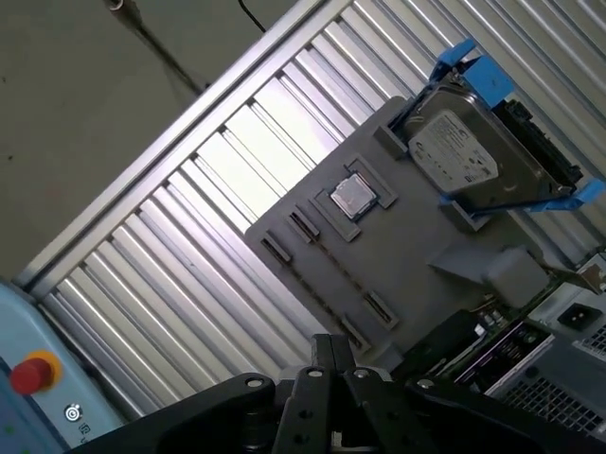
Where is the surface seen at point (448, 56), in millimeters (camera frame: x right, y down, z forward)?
(81, -98, 207)

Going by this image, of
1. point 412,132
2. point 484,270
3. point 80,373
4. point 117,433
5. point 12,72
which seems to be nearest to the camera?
point 117,433

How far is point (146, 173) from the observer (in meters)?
0.379

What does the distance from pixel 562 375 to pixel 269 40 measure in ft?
1.257

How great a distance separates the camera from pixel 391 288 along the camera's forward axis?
36.3 cm

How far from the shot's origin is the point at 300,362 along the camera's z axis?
37.4 cm

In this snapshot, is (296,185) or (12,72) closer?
(296,185)

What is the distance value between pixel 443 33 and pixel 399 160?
134mm

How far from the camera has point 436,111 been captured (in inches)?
10.04

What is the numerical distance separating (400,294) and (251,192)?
17.7 centimetres

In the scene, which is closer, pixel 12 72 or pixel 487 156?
pixel 487 156

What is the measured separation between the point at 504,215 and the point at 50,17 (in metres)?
1.472

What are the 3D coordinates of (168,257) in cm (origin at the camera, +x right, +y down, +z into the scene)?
(-13.7, 2.7, 37.8)

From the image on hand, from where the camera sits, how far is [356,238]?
0.363 m

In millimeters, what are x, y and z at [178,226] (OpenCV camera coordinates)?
(-126, -5, 376)

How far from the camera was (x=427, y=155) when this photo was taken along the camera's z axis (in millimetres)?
319

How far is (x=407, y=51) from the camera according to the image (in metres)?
0.366

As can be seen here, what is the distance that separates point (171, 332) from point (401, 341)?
0.755 feet

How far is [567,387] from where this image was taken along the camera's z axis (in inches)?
10.34

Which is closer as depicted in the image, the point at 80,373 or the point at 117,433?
the point at 117,433

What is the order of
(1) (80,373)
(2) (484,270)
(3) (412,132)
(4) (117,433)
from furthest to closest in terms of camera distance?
(1) (80,373)
(3) (412,132)
(2) (484,270)
(4) (117,433)

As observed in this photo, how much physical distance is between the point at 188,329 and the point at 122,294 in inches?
3.04

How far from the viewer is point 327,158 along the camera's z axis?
1.192ft
